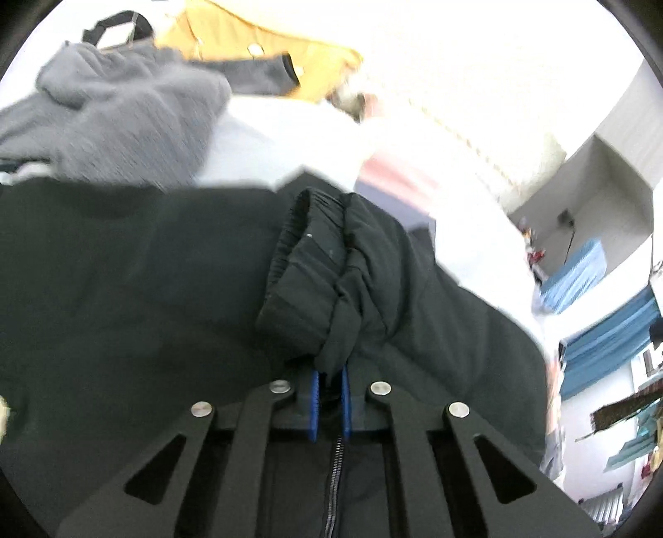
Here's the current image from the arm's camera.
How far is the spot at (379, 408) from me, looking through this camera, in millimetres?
74 mm.
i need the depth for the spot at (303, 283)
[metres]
0.109 m.
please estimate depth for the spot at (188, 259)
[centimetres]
That's 17.7 cm.
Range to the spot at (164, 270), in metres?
Maybe 0.166 m.
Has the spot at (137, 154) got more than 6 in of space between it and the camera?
Yep.
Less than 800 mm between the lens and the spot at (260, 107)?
Yep.
